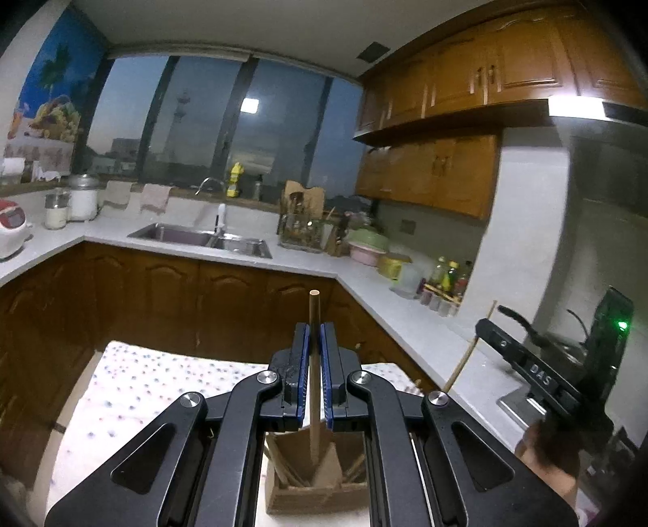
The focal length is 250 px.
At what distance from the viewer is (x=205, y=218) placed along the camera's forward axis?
1.583 m

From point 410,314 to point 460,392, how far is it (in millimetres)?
493

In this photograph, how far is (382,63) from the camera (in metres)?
1.269

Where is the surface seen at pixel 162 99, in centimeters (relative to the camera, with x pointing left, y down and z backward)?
(117.0, -130.3, -137.1)

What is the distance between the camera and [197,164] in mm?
1616

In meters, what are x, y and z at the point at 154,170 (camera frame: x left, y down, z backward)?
(1.194, -0.722, -1.519)

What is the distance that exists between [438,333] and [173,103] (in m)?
2.247

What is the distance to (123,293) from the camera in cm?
106.3

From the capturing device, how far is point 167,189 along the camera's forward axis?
4.711ft

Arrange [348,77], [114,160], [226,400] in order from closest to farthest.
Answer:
[226,400] < [114,160] < [348,77]

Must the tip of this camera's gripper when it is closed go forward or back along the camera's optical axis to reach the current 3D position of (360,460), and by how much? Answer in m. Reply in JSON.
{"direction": "forward", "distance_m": 0.126}

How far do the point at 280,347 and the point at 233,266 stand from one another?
55.1 cm

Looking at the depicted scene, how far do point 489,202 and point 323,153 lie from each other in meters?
1.379

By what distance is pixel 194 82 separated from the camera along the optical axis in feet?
4.599

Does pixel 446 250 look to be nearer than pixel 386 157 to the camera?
Yes

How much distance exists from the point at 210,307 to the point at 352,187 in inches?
56.19

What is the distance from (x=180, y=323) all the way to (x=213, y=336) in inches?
7.90

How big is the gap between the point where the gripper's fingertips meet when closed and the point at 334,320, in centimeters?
119.8

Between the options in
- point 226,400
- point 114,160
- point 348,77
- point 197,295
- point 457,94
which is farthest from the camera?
point 348,77

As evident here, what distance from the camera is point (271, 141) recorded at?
172.5cm

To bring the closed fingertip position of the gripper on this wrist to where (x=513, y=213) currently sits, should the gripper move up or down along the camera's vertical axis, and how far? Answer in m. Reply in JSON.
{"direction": "up", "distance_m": 0.229}

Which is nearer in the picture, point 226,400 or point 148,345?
point 226,400

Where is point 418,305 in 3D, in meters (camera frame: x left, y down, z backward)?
(-0.509, 0.185, -1.110)

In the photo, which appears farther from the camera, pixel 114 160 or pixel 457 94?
pixel 114 160

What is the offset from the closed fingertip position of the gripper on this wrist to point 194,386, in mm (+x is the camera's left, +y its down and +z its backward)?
(243, 213, -302)

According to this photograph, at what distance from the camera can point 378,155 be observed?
1.587 m

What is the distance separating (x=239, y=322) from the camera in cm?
129.1
